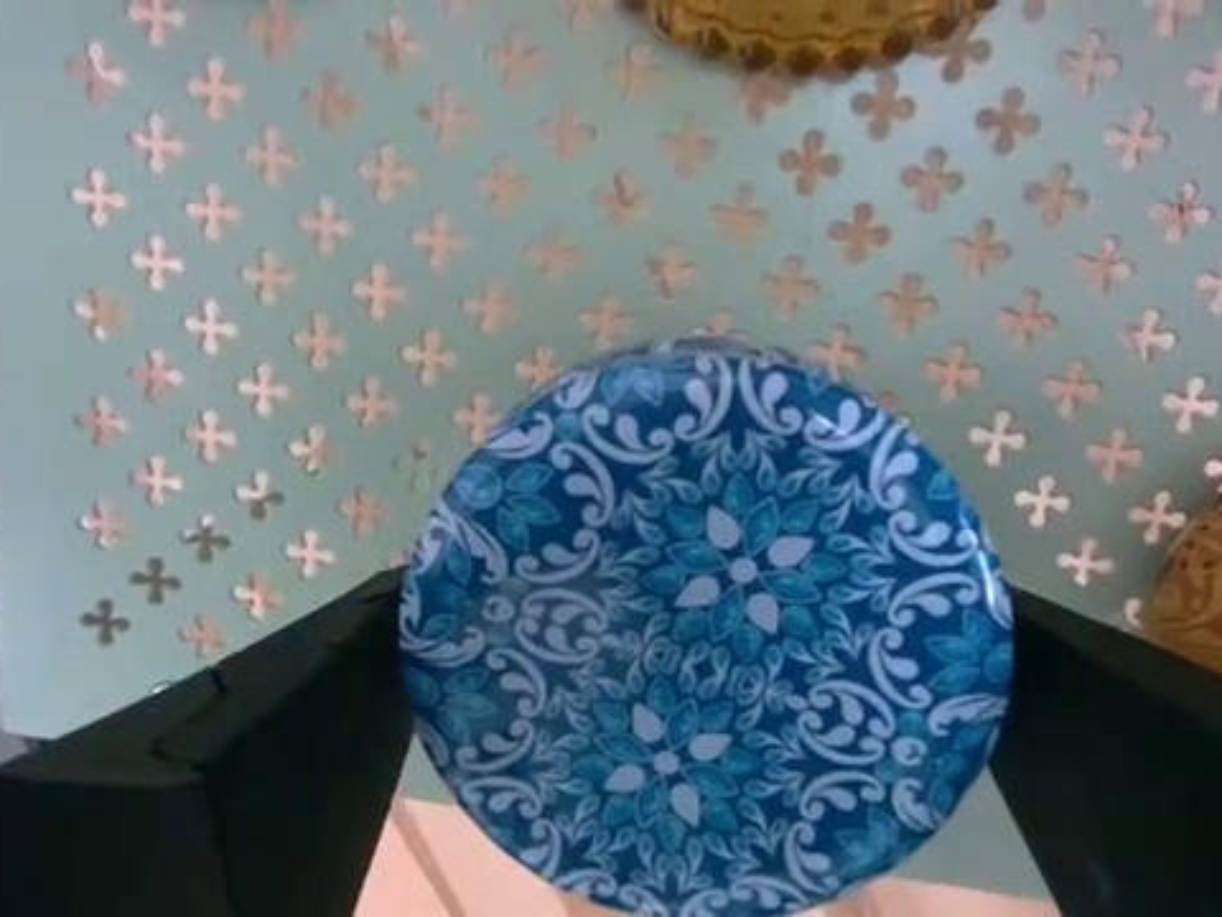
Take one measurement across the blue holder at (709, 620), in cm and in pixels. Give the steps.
Actual size ≈ 6.9 cm
Opposite edges: (497, 429), (918, 850)
Size in the image = √((918 - 497)² + (850 - 429)²) = 595 px
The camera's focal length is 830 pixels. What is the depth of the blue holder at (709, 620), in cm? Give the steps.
Distance from the camera = focal length · actual size / size in the image = 830 · 6.9 / 595 = 9.6 cm
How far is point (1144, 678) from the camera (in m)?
0.07
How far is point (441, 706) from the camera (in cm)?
9.3
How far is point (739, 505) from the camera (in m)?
0.09
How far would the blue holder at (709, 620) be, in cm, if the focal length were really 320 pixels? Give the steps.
Distance from the camera = focal length · actual size / size in the image = 320 · 6.9 / 595 = 3.7 cm
